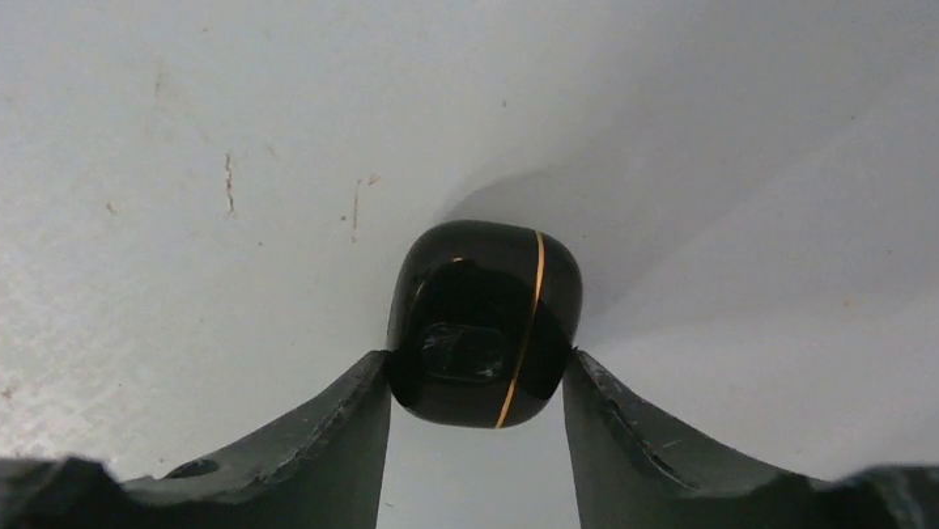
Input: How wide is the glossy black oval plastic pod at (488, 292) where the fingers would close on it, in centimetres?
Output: 4.3 cm
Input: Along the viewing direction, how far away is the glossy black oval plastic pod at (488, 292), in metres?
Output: 0.123 m
